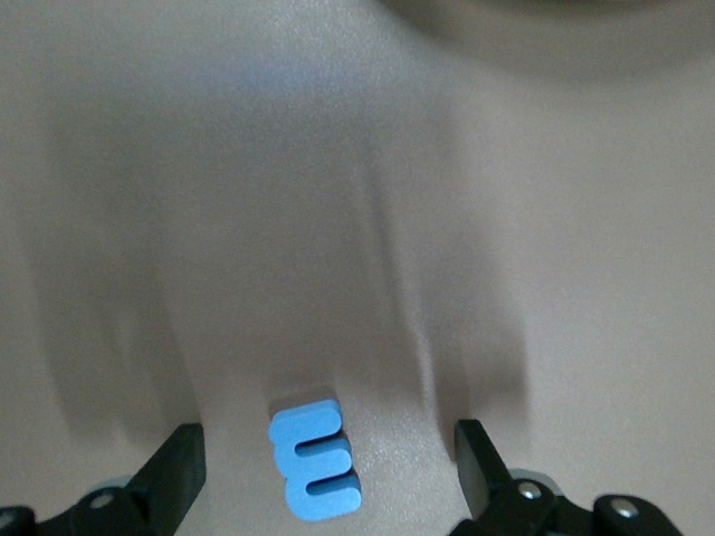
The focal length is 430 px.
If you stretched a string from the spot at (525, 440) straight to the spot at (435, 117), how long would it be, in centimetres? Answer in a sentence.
Between the spot at (525, 440) and the spot at (435, 117), the distance is 11.5 centimetres.
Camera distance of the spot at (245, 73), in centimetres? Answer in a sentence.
Measured from the camera, the spot at (245, 73) is 13.7 centimetres away.
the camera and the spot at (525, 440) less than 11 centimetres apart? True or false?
false
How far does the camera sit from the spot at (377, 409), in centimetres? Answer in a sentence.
From the viewpoint of this photo, the spot at (377, 409) is 14.7 centimetres away.
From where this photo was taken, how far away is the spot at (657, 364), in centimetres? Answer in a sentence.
Seen from the camera, the spot at (657, 364) lies at a depth of 15.1 centimetres.
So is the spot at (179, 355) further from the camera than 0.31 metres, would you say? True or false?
false
